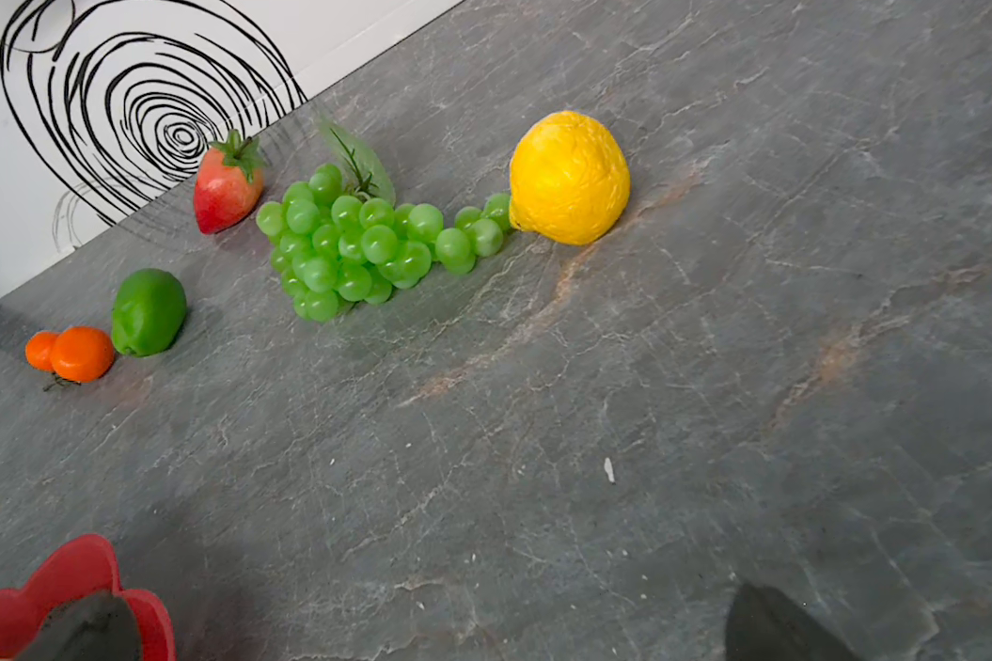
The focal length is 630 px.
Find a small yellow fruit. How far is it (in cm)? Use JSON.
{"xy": [568, 178], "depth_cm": 27.3}
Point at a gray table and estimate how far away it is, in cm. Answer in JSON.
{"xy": [916, 385], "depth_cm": 19.6}
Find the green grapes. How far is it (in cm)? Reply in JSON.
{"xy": [368, 246], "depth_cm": 31.4}
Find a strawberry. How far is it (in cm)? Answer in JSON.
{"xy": [227, 190], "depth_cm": 49.0}
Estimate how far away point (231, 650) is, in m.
0.291
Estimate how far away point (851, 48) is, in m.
0.276
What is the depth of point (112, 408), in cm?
47.6
